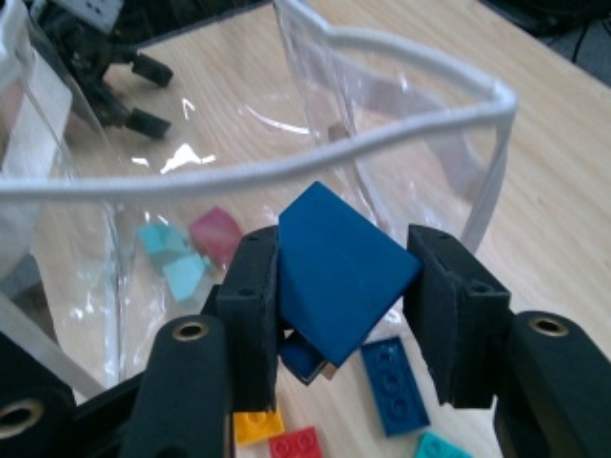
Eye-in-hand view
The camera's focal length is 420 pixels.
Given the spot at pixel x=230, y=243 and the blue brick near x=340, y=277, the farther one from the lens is the spot at pixel x=230, y=243.
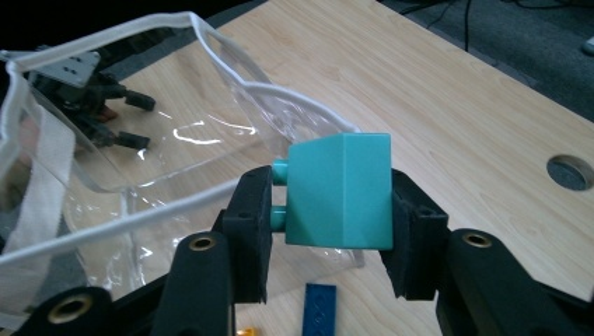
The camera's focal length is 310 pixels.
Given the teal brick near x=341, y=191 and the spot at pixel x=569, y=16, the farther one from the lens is the spot at pixel x=569, y=16.
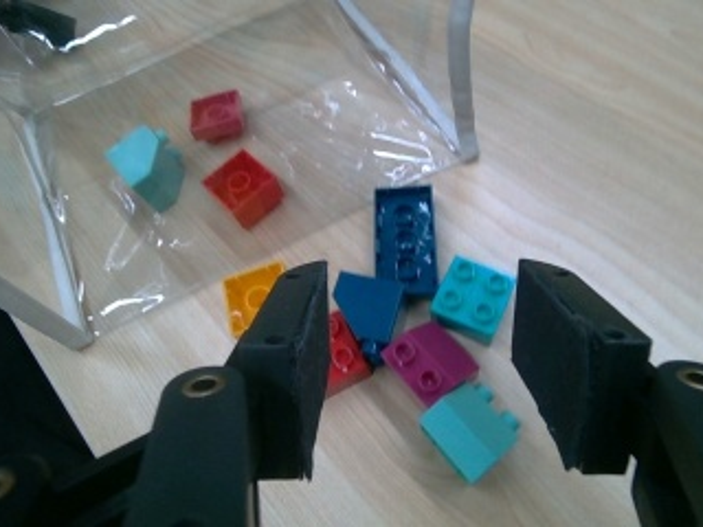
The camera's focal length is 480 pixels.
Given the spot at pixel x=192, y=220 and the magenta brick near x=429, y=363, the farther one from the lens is the spot at pixel x=192, y=220.
